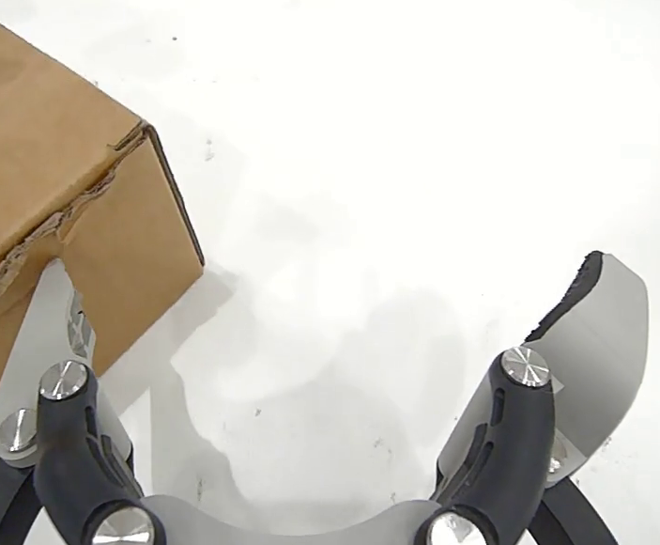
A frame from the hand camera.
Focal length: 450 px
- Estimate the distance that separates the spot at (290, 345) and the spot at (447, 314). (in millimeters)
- 63 mm
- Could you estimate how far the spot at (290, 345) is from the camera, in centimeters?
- 17 cm
